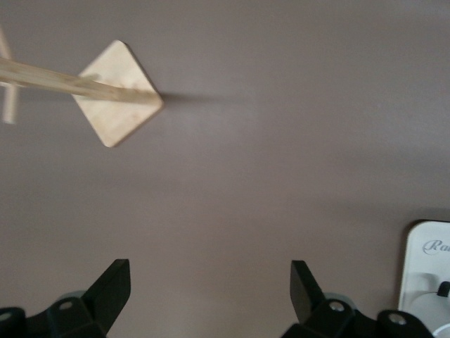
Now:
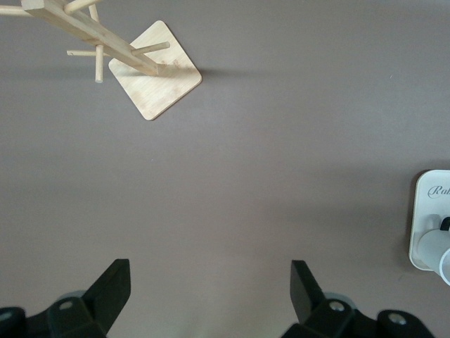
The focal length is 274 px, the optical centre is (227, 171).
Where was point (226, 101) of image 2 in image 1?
[188, 128]
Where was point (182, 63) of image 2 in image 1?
[141, 87]
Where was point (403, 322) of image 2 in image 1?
on the gripper
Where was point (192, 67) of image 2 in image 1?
[151, 91]
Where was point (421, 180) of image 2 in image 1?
[415, 231]
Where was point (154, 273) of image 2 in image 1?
hidden
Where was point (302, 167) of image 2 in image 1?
[272, 207]
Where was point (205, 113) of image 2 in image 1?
[167, 142]
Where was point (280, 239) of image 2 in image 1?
[246, 284]
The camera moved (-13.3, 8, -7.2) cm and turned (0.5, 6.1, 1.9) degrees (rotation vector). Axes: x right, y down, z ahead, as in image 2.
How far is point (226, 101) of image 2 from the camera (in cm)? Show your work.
Match in image 1: (188, 128)
Lens distortion: small
Without the rotation = (188, 128) rotated by (-0.5, -6.1, -1.9) degrees = (156, 131)
Disparity in x = 156 - 226 = -70 px
Pixels from centre = 156 - 227 = -71 px
Depth = (focal length · move right - pixels from centre · move ahead) / disparity = (274 · (-13.3) - (-71) · (-7.2)) / (-70) = (-3644.2 - 511.2) / (-70) = -4155.4 / (-70) = 59.4 cm
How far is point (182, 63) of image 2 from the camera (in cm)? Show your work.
Match in image 1: (141, 87)
Lens distortion: small
Without the rotation = (141, 87) rotated by (-0.5, -6.1, -1.9) degrees = (105, 90)
Disparity in x = 105 - 182 = -77 px
Pixels from centre = 105 - 227 = -122 px
Depth = (focal length · move right - pixels from centre · move ahead) / disparity = (274 · (-13.3) - (-122) · (-7.2)) / (-77) = (-3644.2 - 878.4) / (-77) = -4522.6 / (-77) = 58.7 cm
